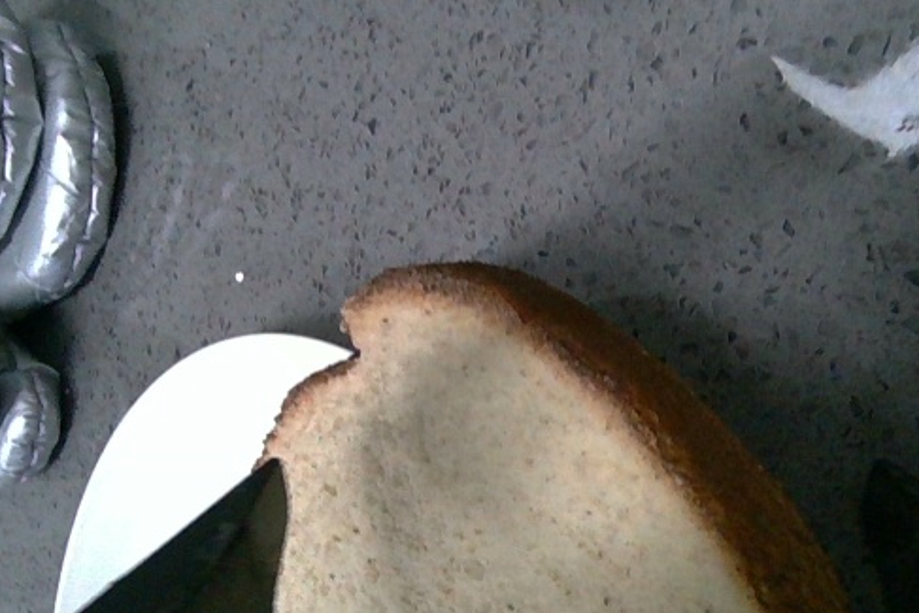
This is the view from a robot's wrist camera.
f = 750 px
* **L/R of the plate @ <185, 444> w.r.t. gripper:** Left
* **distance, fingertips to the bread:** 1.2 cm
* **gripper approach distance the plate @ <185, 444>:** 7.0 cm
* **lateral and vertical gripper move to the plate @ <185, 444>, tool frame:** Left: 8.7 cm, down: 5.3 cm
